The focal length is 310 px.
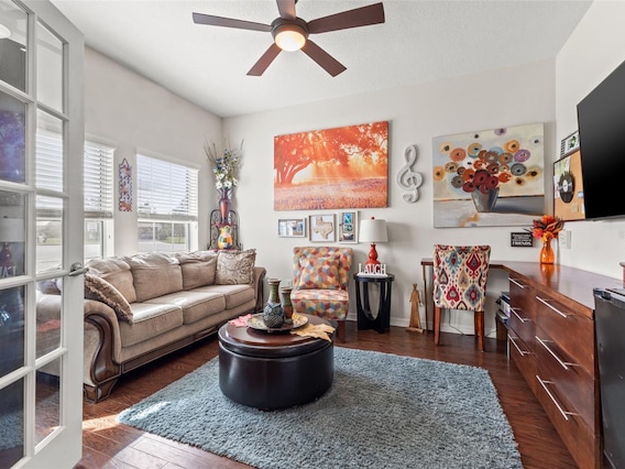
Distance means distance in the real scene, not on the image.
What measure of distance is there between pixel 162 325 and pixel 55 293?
122 centimetres

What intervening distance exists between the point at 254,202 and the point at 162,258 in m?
1.60

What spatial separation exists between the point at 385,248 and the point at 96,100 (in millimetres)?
3480

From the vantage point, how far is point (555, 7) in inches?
96.1

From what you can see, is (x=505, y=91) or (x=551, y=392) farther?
(x=505, y=91)

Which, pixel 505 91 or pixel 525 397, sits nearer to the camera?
pixel 525 397

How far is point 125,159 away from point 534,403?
4167 millimetres

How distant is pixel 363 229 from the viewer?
3.66 meters

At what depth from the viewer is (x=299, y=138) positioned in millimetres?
4193

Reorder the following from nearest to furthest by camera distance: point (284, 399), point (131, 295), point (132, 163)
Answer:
1. point (284, 399)
2. point (131, 295)
3. point (132, 163)

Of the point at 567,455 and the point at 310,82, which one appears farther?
the point at 310,82

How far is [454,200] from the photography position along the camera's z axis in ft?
11.6

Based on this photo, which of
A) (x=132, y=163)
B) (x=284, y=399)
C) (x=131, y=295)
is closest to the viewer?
(x=284, y=399)

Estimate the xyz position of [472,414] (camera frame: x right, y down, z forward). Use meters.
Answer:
(0.98, 1.11, 1.90)

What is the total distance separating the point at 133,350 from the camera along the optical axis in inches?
89.8

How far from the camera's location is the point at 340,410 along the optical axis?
193 cm

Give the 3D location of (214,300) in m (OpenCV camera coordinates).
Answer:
(-1.02, 0.68, 3.13)

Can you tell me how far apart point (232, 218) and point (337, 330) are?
2.32 meters

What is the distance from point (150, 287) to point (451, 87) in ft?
12.9

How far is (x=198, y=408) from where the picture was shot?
193cm

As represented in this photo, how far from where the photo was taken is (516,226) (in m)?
3.34

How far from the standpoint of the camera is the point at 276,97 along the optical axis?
401cm

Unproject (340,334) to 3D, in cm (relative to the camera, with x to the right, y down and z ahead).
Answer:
(30, 108, 332)
